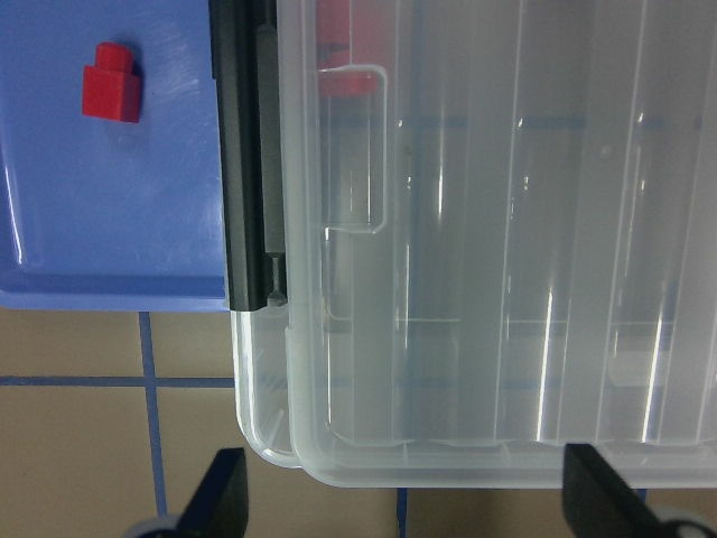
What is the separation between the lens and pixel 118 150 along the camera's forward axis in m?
0.450

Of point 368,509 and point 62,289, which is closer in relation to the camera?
point 62,289

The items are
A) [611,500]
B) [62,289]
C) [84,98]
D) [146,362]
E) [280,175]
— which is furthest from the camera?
[146,362]

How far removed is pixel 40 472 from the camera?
1.733 ft

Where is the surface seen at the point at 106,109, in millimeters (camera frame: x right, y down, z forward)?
(-208, -127, 417)

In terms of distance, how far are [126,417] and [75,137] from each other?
0.267m

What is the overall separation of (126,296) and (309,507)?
0.280m

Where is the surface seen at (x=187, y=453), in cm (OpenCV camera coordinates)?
(-18.1, 18.6, 52.5)

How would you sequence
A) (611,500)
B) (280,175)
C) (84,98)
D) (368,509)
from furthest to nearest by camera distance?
1. (368,509)
2. (84,98)
3. (280,175)
4. (611,500)

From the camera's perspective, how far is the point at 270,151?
0.277 meters

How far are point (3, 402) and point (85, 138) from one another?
0.274 meters

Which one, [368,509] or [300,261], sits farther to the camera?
[368,509]

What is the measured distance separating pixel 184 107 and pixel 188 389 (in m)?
0.262

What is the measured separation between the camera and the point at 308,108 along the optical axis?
0.270m

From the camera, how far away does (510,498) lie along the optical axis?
0.532m

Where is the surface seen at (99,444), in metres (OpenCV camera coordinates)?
(-0.268, 0.175, 0.521)

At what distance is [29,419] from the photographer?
51.2cm

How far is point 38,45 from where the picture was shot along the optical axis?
426mm

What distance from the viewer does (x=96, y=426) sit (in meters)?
0.515

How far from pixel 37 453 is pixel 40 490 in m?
0.044

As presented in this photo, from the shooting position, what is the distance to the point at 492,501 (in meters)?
0.533

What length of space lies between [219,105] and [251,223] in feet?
0.203

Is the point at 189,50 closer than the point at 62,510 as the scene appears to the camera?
Yes
